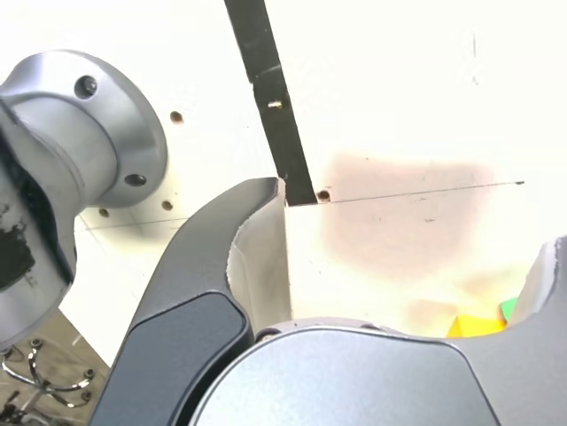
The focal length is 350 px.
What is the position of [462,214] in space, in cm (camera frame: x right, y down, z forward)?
(11.2, 0.1, 21.2)

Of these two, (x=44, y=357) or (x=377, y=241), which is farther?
(x=44, y=357)

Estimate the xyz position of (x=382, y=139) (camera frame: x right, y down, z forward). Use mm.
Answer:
(57, -42, 195)

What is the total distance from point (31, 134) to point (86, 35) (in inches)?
2.83

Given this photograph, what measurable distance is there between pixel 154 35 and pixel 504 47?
0.176 meters

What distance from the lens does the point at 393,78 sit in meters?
0.176

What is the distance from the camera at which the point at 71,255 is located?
0.182 metres

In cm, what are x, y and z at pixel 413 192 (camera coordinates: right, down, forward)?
(8.1, -1.3, 21.0)

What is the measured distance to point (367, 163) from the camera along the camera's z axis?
0.205 meters

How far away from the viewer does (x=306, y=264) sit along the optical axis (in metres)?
0.261

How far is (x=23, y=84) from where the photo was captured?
0.196m

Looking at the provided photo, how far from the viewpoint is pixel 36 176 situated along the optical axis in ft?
0.512

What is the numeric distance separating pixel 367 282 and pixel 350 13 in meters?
0.179

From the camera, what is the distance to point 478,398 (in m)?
0.049

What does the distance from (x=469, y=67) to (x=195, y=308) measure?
0.560ft

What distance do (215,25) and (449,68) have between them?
0.120m

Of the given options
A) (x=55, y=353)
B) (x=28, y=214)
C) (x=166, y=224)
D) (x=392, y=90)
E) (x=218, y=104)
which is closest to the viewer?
(x=28, y=214)

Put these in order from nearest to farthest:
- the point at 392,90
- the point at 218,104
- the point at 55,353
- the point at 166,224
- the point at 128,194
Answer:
the point at 392,90 → the point at 218,104 → the point at 128,194 → the point at 166,224 → the point at 55,353

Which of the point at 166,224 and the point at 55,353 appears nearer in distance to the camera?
the point at 166,224

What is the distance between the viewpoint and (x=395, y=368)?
0.176ft

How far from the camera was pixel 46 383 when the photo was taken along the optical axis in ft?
7.237

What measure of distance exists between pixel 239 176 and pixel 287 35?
0.296ft

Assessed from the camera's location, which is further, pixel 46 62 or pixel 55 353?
pixel 55 353
